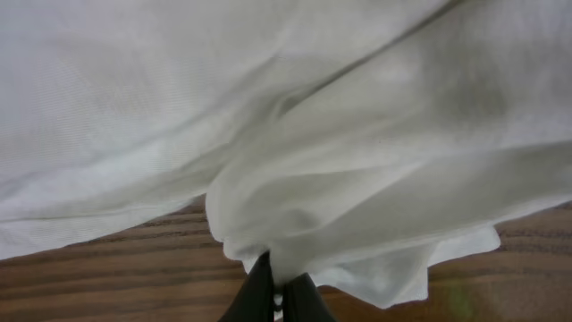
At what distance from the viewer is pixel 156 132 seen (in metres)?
0.094

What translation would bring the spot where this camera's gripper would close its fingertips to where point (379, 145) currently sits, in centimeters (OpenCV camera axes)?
(3.2, -4.0, 0.1)

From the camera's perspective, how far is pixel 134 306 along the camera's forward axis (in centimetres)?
14.4

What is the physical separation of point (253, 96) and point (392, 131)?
4.6 cm

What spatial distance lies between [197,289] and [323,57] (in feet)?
0.385

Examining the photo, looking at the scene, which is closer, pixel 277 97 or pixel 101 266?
pixel 277 97

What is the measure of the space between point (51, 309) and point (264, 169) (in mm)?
138

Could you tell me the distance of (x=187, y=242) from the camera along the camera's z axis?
120mm

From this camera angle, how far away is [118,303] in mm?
142

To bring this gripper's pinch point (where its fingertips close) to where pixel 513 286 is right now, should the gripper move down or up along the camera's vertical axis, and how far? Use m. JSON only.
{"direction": "down", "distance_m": 0.028}

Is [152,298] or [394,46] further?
[152,298]

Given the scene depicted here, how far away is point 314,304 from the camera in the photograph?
0.061m

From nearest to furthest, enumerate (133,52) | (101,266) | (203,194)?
(133,52) < (203,194) < (101,266)

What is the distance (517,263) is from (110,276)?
0.187m

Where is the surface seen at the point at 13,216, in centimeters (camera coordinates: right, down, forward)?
(-10.0, 2.1, 10.6)

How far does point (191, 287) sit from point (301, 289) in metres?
0.089

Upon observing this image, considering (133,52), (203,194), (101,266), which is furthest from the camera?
(101,266)

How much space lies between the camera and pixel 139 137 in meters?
0.094

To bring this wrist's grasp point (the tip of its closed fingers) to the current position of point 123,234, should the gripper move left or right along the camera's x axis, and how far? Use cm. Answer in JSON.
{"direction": "left", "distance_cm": 6.4}

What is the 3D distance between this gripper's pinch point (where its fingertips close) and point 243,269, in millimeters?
42

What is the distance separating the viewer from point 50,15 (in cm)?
7.5

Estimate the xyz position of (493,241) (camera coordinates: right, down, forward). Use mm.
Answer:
(88, 34, 120)

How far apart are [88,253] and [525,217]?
0.182 meters

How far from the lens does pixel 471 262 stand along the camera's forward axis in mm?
131

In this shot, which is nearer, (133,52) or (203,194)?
(133,52)

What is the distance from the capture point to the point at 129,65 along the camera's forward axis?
0.278 feet

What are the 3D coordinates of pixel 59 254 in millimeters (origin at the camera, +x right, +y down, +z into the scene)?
(-95, 40, 122)
